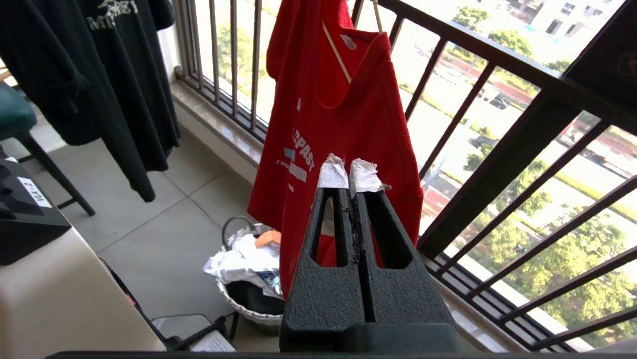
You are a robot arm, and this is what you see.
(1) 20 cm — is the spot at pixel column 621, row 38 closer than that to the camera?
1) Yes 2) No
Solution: 2
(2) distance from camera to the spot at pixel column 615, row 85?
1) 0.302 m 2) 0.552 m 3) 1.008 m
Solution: 2
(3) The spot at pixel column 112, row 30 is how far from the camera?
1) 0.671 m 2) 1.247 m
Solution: 1
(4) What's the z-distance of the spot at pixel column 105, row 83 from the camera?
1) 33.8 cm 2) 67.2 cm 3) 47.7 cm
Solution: 2
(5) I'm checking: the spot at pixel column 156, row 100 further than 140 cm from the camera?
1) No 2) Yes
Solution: 1
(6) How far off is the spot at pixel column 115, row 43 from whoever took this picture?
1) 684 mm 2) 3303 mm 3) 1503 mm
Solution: 1
